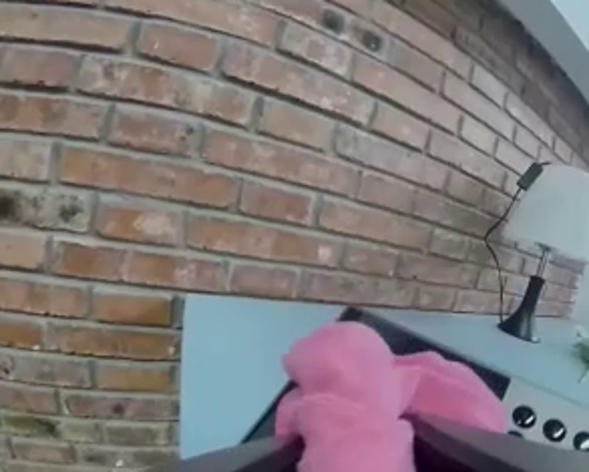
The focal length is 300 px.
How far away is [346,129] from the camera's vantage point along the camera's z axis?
1.486 ft

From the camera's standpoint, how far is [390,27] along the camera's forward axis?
1.456 ft

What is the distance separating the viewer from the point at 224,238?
42.2cm

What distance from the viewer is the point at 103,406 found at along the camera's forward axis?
0.390 meters

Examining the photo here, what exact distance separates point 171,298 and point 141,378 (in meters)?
0.137

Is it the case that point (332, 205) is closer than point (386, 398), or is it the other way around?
point (386, 398)

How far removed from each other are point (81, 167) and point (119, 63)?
5.39 inches

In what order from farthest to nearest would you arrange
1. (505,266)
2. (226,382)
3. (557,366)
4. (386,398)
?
(505,266) → (557,366) → (226,382) → (386,398)

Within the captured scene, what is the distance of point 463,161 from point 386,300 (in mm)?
310

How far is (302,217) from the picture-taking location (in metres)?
0.454

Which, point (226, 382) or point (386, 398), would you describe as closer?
point (386, 398)

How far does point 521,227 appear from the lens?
486 mm

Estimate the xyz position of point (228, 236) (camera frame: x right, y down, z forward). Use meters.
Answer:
(-0.092, -0.001, 0.423)

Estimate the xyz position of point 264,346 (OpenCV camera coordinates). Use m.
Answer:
(-0.035, 0.122, 0.321)

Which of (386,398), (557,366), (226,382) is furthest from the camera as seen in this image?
(557,366)

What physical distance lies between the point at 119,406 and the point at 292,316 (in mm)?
310

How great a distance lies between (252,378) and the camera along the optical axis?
0.849ft

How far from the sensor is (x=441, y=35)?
1.552ft

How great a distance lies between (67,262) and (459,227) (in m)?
0.657

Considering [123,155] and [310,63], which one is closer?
[123,155]

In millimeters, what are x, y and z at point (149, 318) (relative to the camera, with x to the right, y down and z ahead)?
(-205, 110, 401)

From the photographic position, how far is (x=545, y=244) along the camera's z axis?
43.3 cm

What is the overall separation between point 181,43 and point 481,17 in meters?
0.562
